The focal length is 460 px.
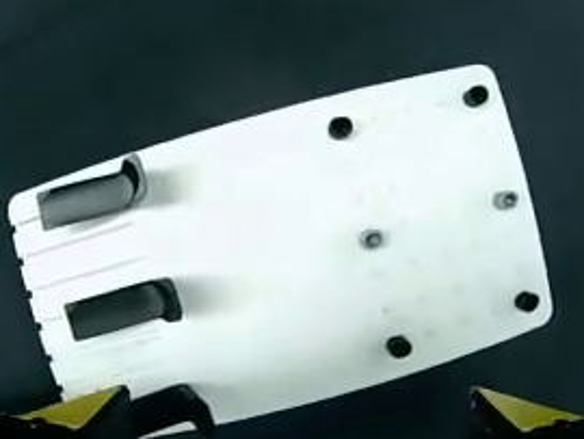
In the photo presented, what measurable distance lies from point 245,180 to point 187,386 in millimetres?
114

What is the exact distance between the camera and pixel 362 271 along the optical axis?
238 millimetres

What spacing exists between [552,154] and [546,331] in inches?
4.34

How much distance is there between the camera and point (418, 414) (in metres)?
0.246

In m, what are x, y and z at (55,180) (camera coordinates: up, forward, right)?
(0.024, 0.247, -0.142)

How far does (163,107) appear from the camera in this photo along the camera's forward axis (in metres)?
0.247

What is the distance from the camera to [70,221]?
0.217 meters

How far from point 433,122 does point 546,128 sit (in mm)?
79

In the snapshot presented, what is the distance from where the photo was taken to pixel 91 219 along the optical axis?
8.79 inches

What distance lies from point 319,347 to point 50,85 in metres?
0.224

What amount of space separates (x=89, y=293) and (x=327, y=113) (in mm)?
165

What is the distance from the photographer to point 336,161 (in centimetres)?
23.8

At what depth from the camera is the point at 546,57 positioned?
24.7 cm

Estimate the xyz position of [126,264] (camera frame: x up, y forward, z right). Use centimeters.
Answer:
(-2.5, 23.8, -9.1)

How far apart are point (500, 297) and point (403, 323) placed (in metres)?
0.060

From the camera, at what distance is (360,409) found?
24.6 centimetres

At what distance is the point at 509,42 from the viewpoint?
247 mm

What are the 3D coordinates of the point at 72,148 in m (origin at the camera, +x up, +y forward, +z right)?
(0.043, 0.247, -0.130)
